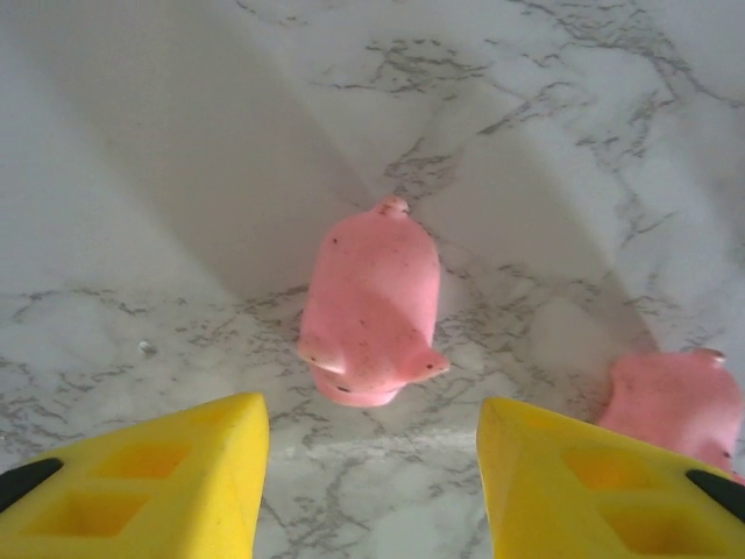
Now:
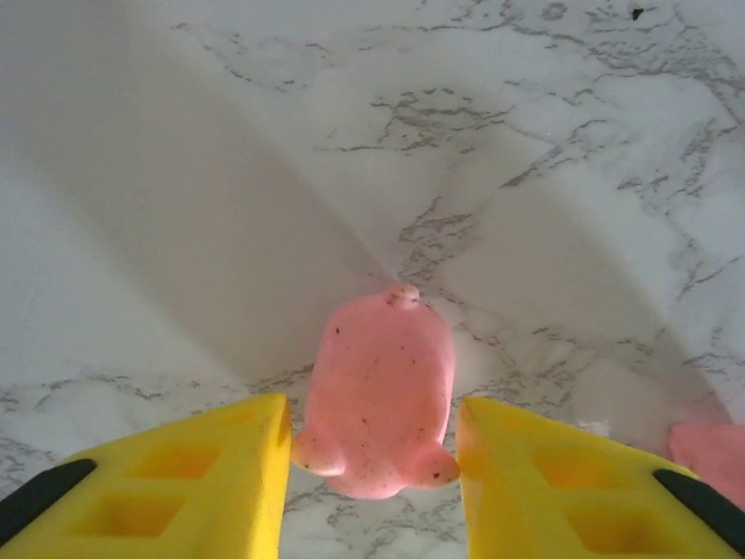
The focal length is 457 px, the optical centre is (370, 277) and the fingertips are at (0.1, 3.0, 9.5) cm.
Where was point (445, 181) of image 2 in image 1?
[428, 123]
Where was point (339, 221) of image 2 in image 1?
[331, 152]
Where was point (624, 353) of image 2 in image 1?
[576, 292]
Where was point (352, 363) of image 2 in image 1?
[349, 269]
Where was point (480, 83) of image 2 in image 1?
[463, 38]
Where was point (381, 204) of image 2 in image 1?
[370, 140]
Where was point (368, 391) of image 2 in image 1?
[365, 294]
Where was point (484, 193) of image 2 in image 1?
[463, 138]
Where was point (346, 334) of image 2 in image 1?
[343, 243]
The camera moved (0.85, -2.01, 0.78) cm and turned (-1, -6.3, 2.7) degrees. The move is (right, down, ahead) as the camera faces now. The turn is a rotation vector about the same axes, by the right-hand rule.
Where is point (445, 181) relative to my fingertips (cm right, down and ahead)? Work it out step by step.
Same point in image 1: (428, 123)
Lens distortion: small
Corrected for the turn = (428, 123) rotated by (1, 6.3, -2.7) degrees = (473, 107)
Parallax in y = 107 - 181 = -74 px
Pixels from centre = 107 - 277 = -170 px
Depth = (focal length * move down - pixels from centre * move ahead) / parallax = (457 * (-2.01) - (-170) * 0.78) / (-74) = (-918.57 - (-132.6)) / (-74) = -785.97 / (-74) = 10.6 cm
Right of the camera = (x - centre x) * depth / focal length = (445 - 370) * 10.6 / 457 = 1.7 cm
Down from the camera = (y - centre y) * depth / focal length = (181 - 277) * 10.6 / 457 = -2.2 cm
Offset = (right, down, depth) - fingertips = (1.7, -2.2, 10.6) - (0.1, 3.0, 9.5) = (1.6, -5.2, 1.1) cm
If I closed now, would that point be between the fingertips? no
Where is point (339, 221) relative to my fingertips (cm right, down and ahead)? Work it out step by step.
Same point in image 1: (331, 152)
Lens distortion: small
Corrected for the turn = (331, 152) rotated by (1, 6.3, -2.7) degrees = (375, 145)
Parallax in y = 145 - 221 = -76 px
Pixels from centre = 145 - 277 = -132 px
Depth = (focal length * move down - pixels from centre * move ahead) / parallax = (457 * (-2.01) - (-132) * 0.78) / (-76) = (-918.57 - (-102.96)) / (-76) = -815.61 / (-76) = 10.7 cm
Right of the camera = (x - centre x) * depth / focal length = (339 - 370) * 10.7 / 457 = -0.7 cm
Down from the camera = (y - centre y) * depth / focal length = (221 - 277) * 10.7 / 457 = -1.3 cm
Offset = (right, down, depth) - fingertips = (-0.7, -1.3, 10.7) - (0.1, 3.0, 9.5) = (-0.8, -4.3, 1.2) cm
If I closed now, would that point be between the fingertips? no
